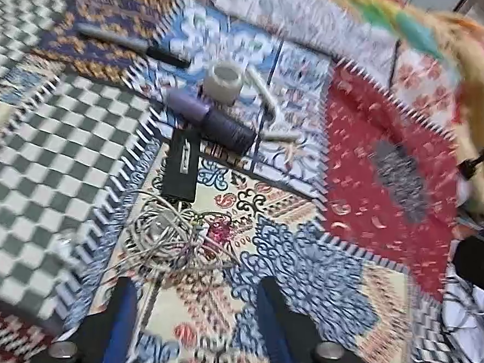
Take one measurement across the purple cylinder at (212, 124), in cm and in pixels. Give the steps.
Real size ≈ 8.8 cm
Opposite edges: (163, 97), (251, 145)
Size in the image = √((251 − 163)² + (145 − 97)²) = 100 px
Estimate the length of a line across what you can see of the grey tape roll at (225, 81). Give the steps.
Real size ≈ 3.5 cm
Opposite edges: (206, 74), (240, 91)
Size in the image = √((240 − 206)² + (91 − 74)²) = 38 px
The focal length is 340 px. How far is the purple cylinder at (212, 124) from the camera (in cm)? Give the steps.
Distance = focal length × real size ÷ size in the image = 340 × 8.8 ÷ 100 = 29.9 cm
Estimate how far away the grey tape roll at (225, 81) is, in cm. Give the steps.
Distance = focal length × real size ÷ size in the image = 340 × 3.5 ÷ 38 = 31.3 cm
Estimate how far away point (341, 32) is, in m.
0.382
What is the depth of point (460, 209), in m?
0.510
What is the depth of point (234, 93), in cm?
30.7
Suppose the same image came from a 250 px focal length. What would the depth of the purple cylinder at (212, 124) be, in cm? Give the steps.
Distance = focal length × real size ÷ size in the image = 250 × 8.8 ÷ 100 = 22.0 cm
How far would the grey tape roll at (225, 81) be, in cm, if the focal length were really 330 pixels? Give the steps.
Distance = focal length × real size ÷ size in the image = 330 × 3.5 ÷ 38 = 30.4 cm
